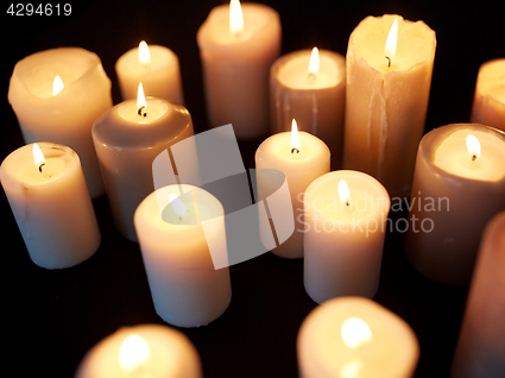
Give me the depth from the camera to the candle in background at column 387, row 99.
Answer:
It's roughly 58.7 centimeters from the lens.
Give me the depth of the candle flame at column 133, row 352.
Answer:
It's roughly 43.9 centimeters from the lens.
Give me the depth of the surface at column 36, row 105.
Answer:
It's roughly 60.7 centimeters from the lens.
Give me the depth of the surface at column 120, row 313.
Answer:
It's roughly 55.8 centimeters from the lens.
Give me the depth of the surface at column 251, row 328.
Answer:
It's roughly 54.6 centimeters from the lens.
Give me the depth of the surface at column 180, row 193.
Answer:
It's roughly 53.8 centimeters from the lens.
